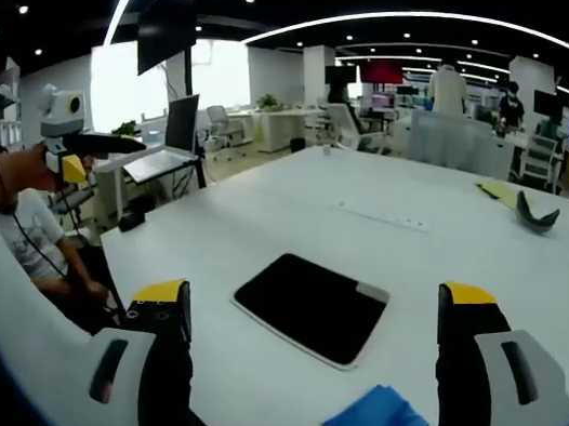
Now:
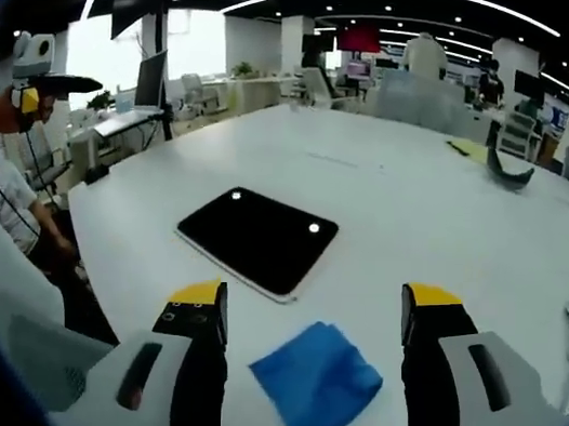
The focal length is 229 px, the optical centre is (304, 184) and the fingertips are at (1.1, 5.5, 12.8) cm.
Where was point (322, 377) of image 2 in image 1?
out of view
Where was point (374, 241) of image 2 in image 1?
[420, 306]
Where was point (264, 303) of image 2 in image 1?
[328, 371]
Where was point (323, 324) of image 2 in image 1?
[382, 387]
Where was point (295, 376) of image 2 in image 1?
out of view
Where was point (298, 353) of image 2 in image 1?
[362, 413]
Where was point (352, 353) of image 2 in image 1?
[404, 406]
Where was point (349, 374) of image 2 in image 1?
[402, 424]
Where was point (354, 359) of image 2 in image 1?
[406, 411]
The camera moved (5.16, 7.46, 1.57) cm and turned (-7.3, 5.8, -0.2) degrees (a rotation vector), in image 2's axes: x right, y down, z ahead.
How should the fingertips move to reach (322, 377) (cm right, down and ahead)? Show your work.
In image 1: out of view, so can't triangulate
Depth ≈ 14.4 cm
Right of the camera ≈ 1.6 cm
Down from the camera ≈ 16.7 cm
Offset = (right, down, depth) - fingertips = (1.6, 16.7, 14.4) - (1.1, 5.5, 12.8) = (0.5, 11.2, 1.6) cm
Between the fingers? no
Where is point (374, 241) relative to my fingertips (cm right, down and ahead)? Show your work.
In image 1: (420, 306)
Lens distortion: too large to triangulate
Depth ≈ 32.8 cm
Right of the camera ≈ 10.6 cm
Down from the camera ≈ 8.7 cm
Offset = (right, down, depth) - fingertips = (10.6, 8.7, 32.8) - (1.1, 5.5, 12.8) = (9.5, 3.2, 20.0) cm
Between the fingers? no
